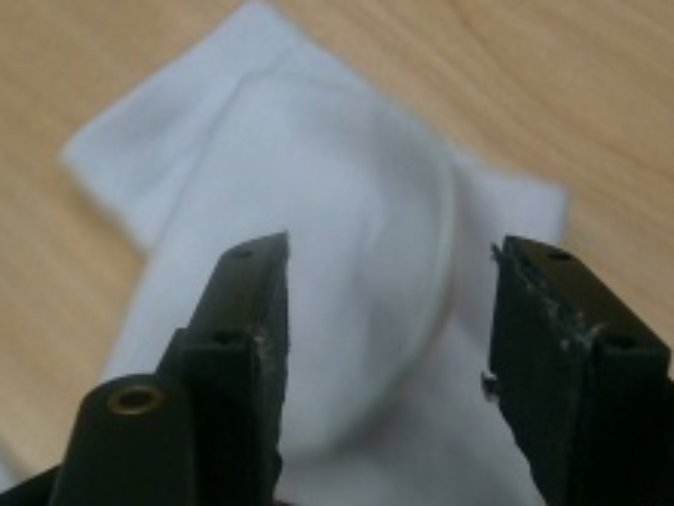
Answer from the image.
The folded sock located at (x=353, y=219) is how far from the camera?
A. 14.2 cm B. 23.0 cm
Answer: A.
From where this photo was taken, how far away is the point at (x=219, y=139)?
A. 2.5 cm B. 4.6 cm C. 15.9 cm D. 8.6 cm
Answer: C.
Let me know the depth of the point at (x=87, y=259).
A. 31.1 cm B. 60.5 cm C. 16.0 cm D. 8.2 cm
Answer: C.
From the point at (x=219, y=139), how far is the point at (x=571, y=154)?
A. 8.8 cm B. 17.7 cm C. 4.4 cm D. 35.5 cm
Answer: A.
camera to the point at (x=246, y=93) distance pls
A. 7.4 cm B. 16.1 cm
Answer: B.
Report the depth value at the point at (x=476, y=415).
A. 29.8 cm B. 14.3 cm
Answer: B.
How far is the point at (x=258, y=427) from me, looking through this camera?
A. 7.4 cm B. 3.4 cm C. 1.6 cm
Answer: A.
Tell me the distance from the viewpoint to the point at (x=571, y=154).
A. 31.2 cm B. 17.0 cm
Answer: B.
